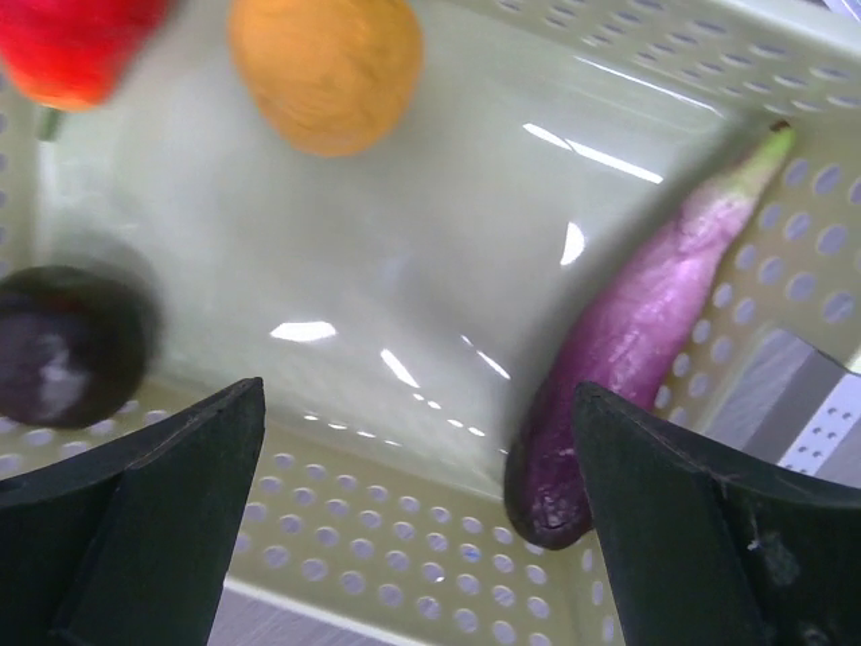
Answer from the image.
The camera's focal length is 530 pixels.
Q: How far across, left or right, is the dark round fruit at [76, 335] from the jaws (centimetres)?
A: Roughly 12.3 cm to the left.
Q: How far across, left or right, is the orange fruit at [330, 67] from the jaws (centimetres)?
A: Roughly 2.3 cm to the left.
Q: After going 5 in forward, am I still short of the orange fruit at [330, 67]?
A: No.
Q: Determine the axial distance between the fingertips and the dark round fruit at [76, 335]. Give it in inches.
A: About 1.4 in.
